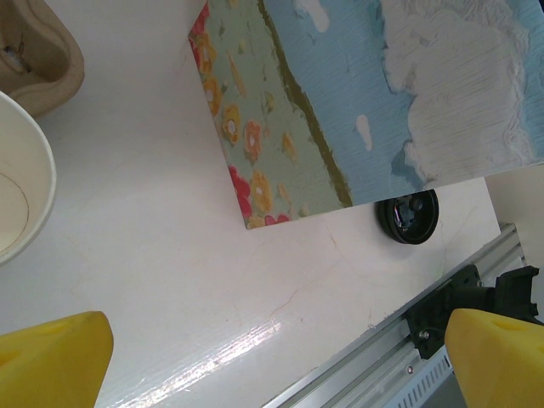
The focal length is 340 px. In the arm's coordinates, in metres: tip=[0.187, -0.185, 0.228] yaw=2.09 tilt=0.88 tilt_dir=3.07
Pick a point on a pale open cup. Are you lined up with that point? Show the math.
Pale open cup: pixel (21, 178)
Spot straight below the gripper: (126, 302)
Offset right in the picture ≈ -0.079 m
Offset up in the picture ≈ 0.078 m
Picture right, in the arm's axes = (cos(yaw), sin(yaw)) = (cos(2.09), sin(2.09)) = (-0.496, 0.868)
Picture up, in the arm's axes = (-sin(yaw), cos(yaw)) = (-0.868, -0.496)
Move = offset right × picture right + offset up × picture up = -0.079 × (-0.496, 0.868) + 0.078 × (-0.868, -0.496) = (-0.029, -0.107) m
New position = tip + move = (0.187, -0.185) + (-0.029, -0.107) = (0.158, -0.292) m
Distance to move = √((-0.029)² + (-0.107)²) = 0.111 m
Lined up (within 0.02 m)? 0.111 ≥ 0.02, so no
